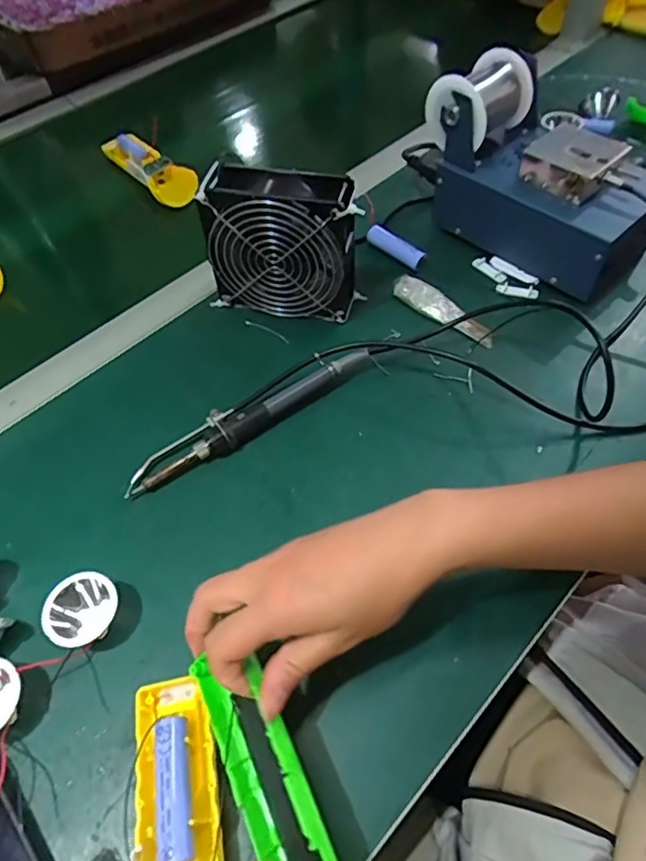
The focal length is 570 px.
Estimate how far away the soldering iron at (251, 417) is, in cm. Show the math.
Edge pixels: (129, 481), (373, 359)
Actual size across the line of sight ≈ 21.8 cm
Size in the image = √((373 − 129)² + (481 − 359)²) = 273 px
Depth = focal length × actual size ÷ size in the image = 570 × 21.8 ÷ 273 = 45.5 cm
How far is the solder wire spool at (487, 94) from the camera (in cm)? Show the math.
Edge pixels: (429, 131), (536, 65)
Actual size across the line of sight ≈ 11.7 cm
Size in the image = √((536 − 429)² + (131 − 65)²) = 126 px
Depth = focal length × actual size ÷ size in the image = 570 × 11.7 ÷ 126 = 52.9 cm
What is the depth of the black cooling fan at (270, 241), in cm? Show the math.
Edge pixels: (199, 213), (364, 213)
Actual size across the line of sight ≈ 14.2 cm
Size in the image = 364 − 199 = 165 px
Depth = focal length × actual size ÷ size in the image = 570 × 14.2 ÷ 165 = 49.1 cm
